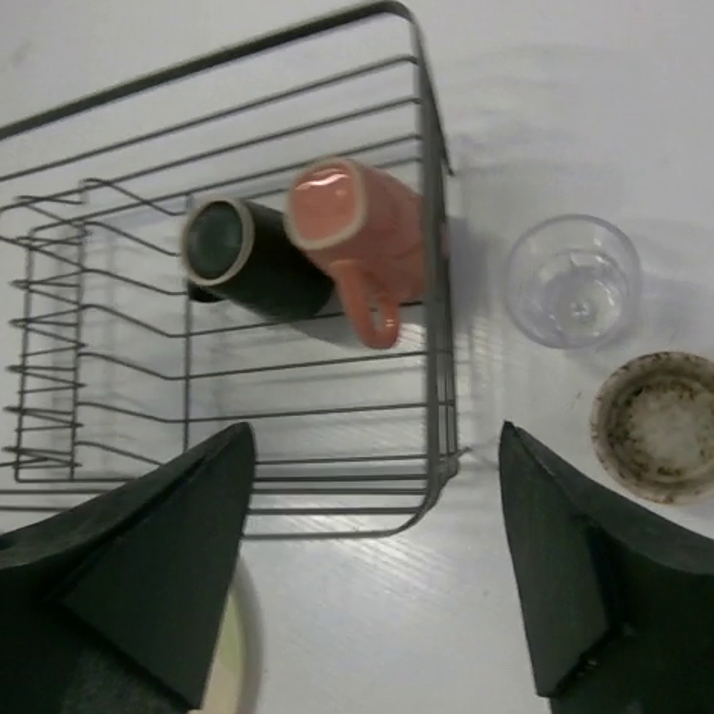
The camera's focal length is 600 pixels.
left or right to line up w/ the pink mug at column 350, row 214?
Left
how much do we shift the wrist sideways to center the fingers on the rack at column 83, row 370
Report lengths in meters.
0.249 m to the left
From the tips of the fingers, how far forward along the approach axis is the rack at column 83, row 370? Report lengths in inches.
8.7 in
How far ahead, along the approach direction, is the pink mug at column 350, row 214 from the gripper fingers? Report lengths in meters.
0.151 m
